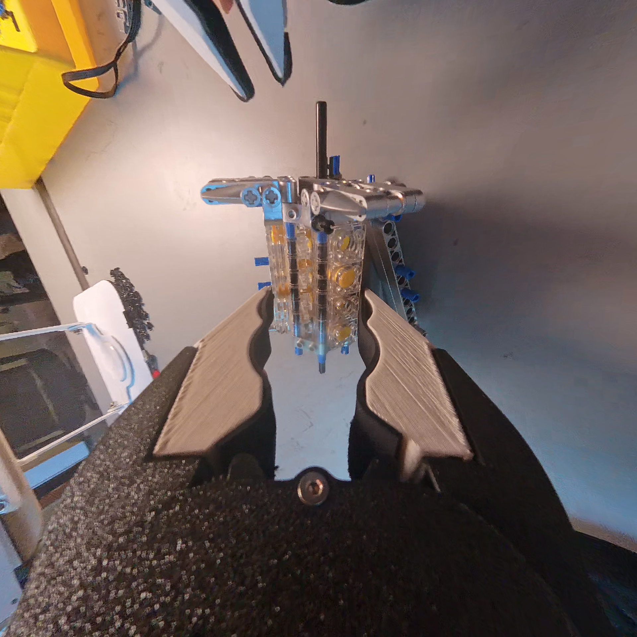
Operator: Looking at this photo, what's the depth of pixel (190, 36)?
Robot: About 4.2 in.
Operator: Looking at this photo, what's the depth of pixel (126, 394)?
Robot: About 16.6 in.
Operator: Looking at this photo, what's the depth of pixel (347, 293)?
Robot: About 5.3 in.
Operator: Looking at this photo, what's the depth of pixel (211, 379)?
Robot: About 3.2 in.
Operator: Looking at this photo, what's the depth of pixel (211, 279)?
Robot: About 10.4 in.
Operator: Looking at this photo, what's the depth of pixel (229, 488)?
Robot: About 2.0 in.
